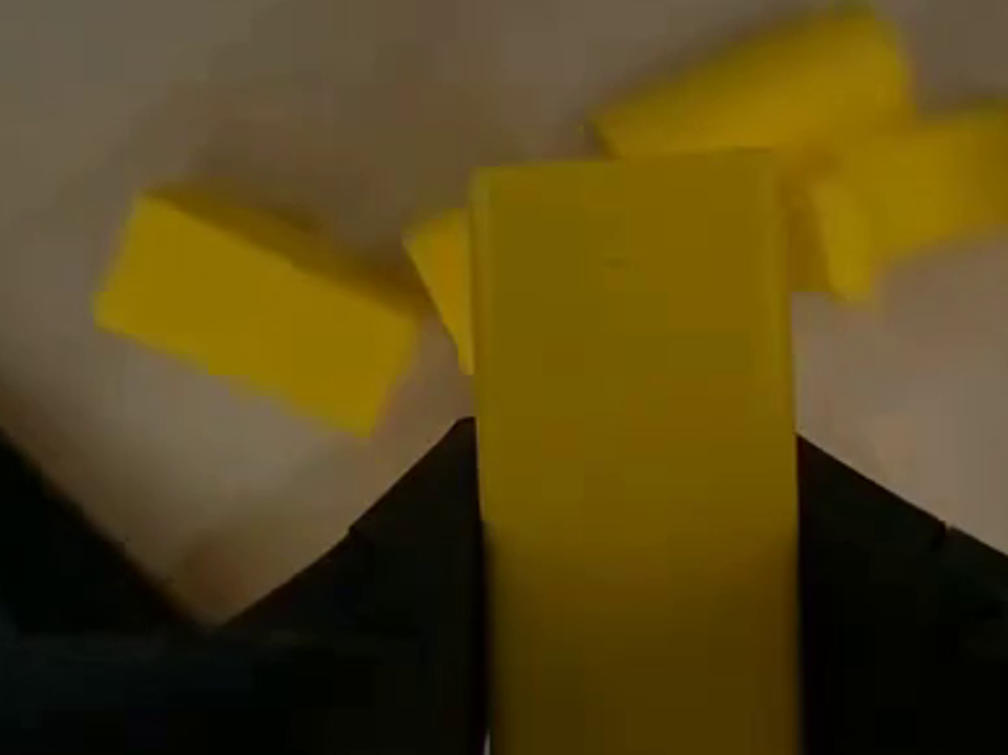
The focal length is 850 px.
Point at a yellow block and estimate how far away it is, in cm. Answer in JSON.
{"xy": [636, 433], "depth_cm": 7.8}
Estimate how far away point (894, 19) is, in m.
0.199
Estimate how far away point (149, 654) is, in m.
0.034
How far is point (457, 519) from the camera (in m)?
0.076
